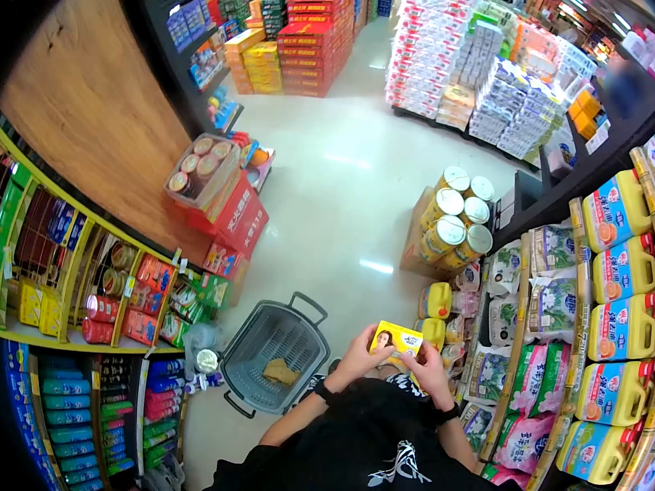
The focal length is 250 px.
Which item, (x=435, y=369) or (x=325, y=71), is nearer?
(x=435, y=369)

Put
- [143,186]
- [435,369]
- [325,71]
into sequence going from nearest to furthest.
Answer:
1. [435,369]
2. [143,186]
3. [325,71]

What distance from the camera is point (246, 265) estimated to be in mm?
1522

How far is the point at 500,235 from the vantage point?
0.942 m

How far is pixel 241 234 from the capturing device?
1.335 m

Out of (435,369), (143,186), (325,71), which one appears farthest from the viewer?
(325,71)

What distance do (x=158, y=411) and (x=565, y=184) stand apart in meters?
2.100

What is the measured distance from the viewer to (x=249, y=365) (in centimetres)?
115.1

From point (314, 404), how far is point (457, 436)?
11.69 inches

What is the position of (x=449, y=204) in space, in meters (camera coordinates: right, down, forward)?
(0.549, -0.188, 1.034)

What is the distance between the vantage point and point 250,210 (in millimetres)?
1352

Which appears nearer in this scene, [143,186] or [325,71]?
[143,186]

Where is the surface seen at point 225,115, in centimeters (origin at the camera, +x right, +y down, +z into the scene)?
(-51.3, -63.5, 104.7)

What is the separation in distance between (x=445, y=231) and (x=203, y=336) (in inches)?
54.30

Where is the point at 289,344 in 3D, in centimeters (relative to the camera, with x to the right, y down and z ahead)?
(-20.7, 52.1, 125.3)

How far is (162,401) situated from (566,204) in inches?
80.01

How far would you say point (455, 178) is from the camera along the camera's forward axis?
1.074 m

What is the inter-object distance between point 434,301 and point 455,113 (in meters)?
1.436

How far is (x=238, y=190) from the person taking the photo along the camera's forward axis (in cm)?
117.1

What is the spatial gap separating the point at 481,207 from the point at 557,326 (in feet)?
2.300

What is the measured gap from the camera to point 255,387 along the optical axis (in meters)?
1.043

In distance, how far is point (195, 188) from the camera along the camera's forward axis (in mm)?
913
